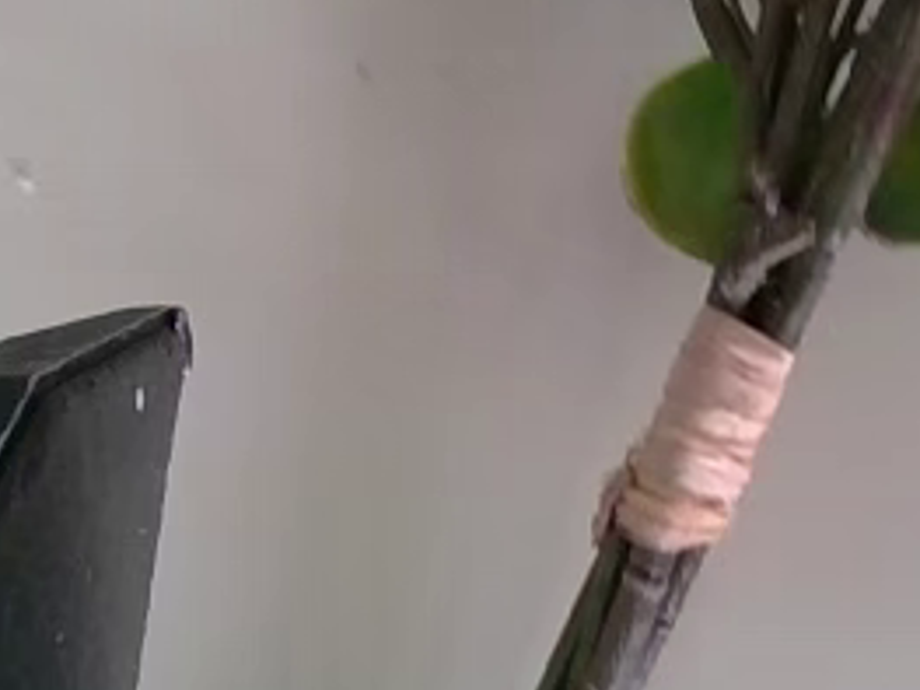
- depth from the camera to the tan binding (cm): 14.7
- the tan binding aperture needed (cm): 1.2
